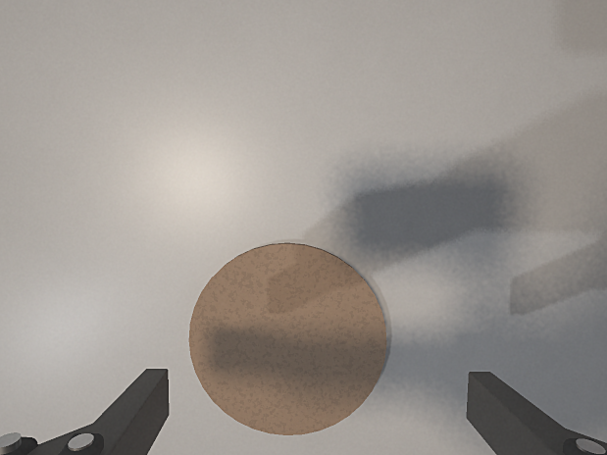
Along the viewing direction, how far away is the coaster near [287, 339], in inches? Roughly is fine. Roughly 6 in.
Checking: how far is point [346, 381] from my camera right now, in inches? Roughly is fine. Its depth is about 6 in.
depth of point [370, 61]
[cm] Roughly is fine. It's 15 cm away.
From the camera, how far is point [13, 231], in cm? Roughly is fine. Depth: 15 cm.
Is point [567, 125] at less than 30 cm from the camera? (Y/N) Y
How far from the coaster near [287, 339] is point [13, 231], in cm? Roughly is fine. roughly 13 cm
